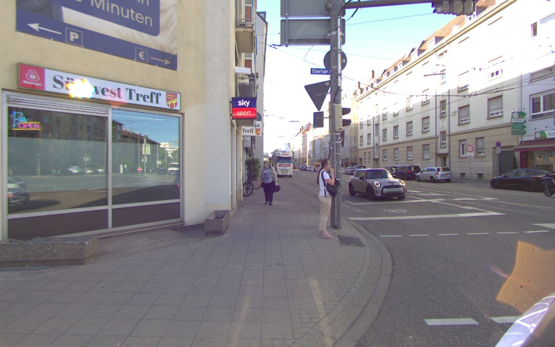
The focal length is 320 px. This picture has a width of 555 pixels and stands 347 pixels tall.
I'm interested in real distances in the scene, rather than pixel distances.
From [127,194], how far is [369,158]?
184ft

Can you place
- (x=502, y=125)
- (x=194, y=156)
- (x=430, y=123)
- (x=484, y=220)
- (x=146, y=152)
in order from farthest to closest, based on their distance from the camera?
(x=430, y=123), (x=502, y=125), (x=484, y=220), (x=194, y=156), (x=146, y=152)

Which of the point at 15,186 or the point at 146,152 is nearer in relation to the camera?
the point at 15,186

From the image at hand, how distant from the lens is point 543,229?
7.38 metres

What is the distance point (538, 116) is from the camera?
23.7 m

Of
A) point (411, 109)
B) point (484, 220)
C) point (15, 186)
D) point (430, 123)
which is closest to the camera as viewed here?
point (15, 186)

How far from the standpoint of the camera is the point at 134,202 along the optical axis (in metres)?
6.75

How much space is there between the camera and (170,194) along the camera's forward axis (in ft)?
24.6

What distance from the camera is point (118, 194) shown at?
21.5 ft

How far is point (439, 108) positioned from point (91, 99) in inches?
1490

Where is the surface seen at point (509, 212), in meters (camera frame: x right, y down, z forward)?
(7.03, 1.13, 9.83)

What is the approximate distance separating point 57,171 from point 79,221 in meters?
0.97

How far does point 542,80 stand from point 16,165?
30.4 metres

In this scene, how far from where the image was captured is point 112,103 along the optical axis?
635 centimetres

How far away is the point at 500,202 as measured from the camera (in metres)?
12.4

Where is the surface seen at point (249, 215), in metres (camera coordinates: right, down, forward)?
(-0.81, 1.14, 8.99)

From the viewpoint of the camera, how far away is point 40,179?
18.2 ft

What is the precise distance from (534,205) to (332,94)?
8864 millimetres

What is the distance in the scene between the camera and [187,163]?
7.65 m

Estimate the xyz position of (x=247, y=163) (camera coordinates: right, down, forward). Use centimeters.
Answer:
(-187, -62, 1969)

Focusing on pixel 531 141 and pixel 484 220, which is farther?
pixel 531 141

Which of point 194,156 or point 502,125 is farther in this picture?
point 502,125

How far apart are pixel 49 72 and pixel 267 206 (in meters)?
7.23
